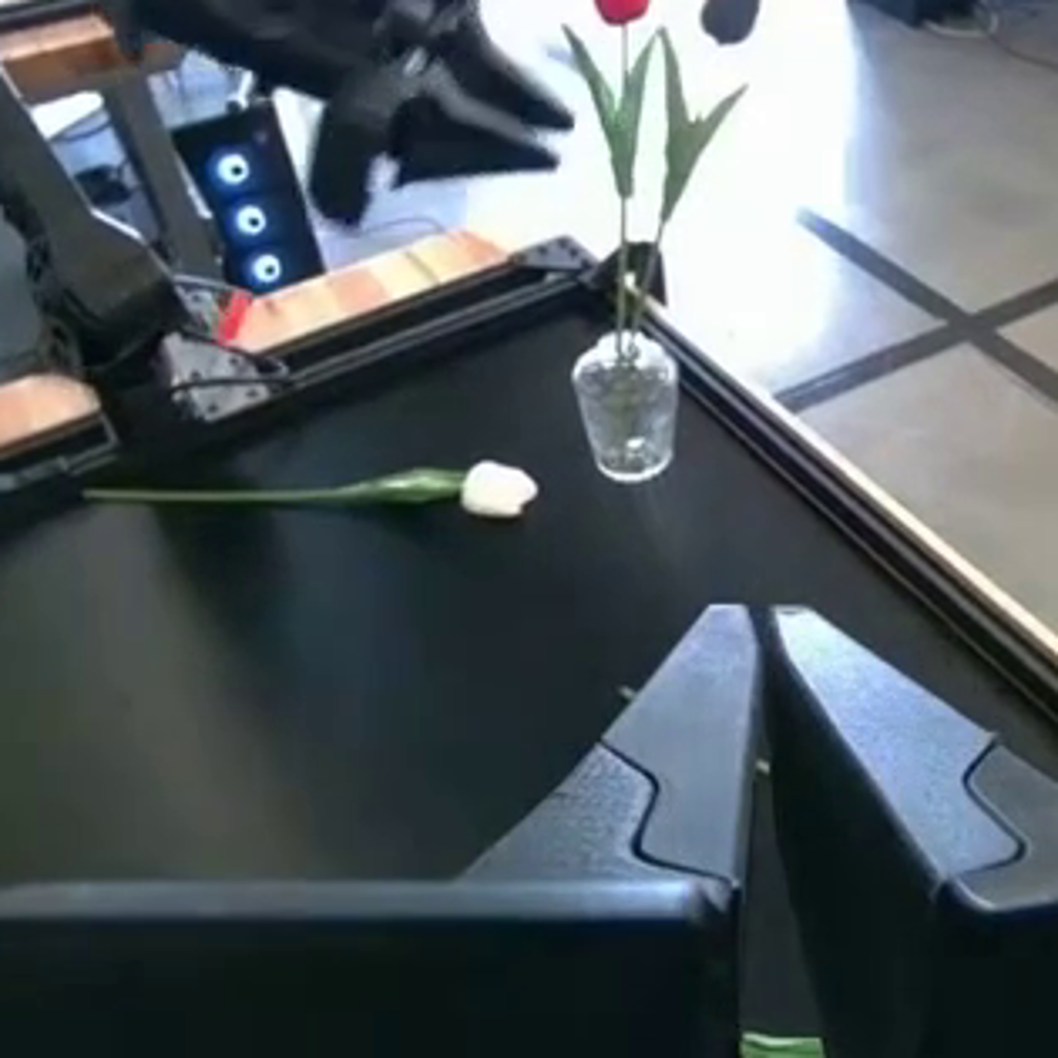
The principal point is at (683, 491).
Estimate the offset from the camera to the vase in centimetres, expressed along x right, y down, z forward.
-3.1, -6.4, 71.7

